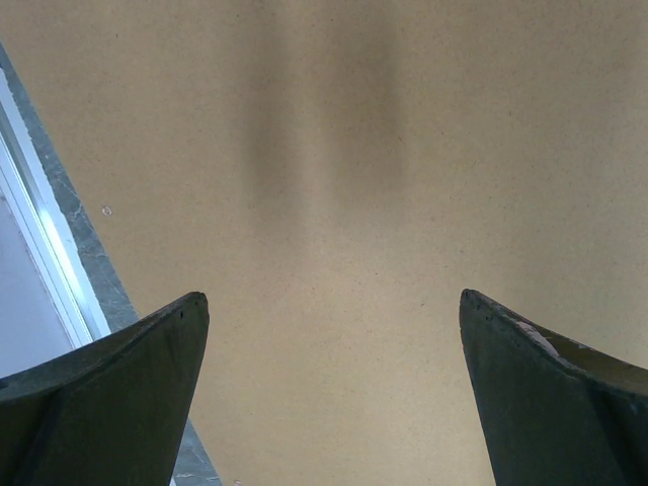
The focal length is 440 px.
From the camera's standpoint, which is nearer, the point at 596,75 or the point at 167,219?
the point at 596,75

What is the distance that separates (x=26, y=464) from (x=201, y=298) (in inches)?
3.19

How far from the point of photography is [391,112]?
183mm

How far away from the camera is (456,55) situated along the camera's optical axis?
16.9cm

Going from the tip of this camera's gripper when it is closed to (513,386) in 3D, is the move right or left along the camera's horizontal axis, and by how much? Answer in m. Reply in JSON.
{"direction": "right", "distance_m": 0.042}

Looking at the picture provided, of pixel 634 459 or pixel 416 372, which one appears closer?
pixel 634 459

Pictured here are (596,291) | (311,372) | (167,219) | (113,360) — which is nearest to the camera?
(113,360)

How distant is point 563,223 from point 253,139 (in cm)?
14.3

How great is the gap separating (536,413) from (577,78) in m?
0.135

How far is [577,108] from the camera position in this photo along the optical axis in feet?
0.556

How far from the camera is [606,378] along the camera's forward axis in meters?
0.073

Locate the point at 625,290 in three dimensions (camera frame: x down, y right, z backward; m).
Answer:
(0.022, 0.139, -0.197)

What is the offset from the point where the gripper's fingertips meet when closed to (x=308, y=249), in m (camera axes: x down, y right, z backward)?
(-0.016, -0.010, -0.068)

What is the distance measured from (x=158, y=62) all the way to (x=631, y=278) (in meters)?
0.233

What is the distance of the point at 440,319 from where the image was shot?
0.220 m

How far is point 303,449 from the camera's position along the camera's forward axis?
278mm

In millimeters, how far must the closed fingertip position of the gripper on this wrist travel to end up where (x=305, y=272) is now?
75

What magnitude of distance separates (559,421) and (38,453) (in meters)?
0.088

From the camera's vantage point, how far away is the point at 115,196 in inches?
8.82

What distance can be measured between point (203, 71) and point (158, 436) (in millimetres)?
147

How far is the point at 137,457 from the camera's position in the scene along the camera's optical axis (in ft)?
0.314

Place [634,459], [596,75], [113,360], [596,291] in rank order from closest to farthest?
[634,459], [113,360], [596,75], [596,291]

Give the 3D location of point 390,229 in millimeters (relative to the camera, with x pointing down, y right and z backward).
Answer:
(-6, 31, -205)

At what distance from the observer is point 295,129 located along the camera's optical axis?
0.634 feet

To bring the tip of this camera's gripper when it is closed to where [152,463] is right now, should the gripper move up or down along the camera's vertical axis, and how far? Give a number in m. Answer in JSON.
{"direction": "down", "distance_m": 0.033}

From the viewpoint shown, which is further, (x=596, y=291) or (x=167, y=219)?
(x=167, y=219)

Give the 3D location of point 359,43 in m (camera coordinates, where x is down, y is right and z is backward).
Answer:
(-0.080, 0.014, -0.174)
